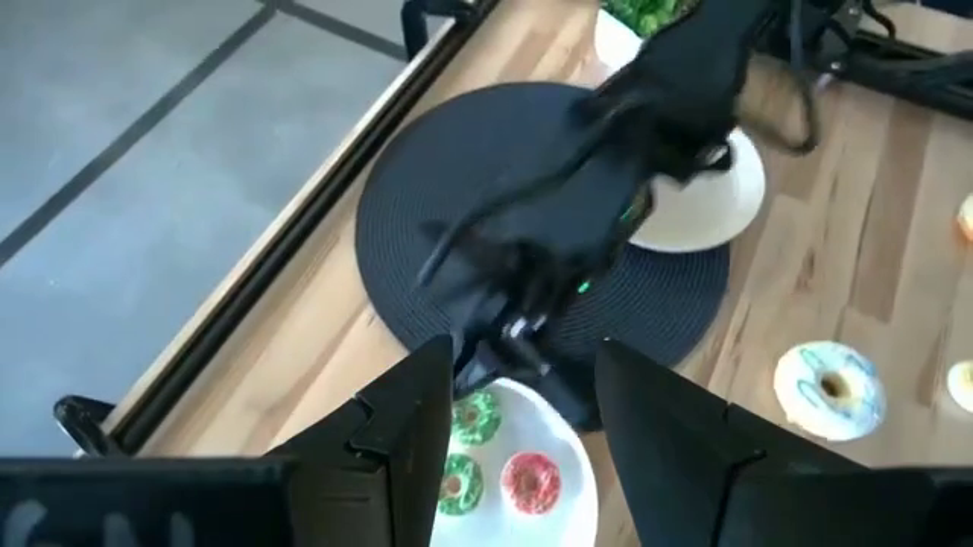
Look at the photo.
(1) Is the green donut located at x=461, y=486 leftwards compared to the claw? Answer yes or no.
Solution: Yes.
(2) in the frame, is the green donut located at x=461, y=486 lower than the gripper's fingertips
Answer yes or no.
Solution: Yes.
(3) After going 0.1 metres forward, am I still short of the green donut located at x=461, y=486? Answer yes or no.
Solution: Yes.
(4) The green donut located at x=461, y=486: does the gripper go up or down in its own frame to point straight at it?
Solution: Down.
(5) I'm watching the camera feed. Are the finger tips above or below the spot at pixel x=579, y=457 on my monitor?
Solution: Above.
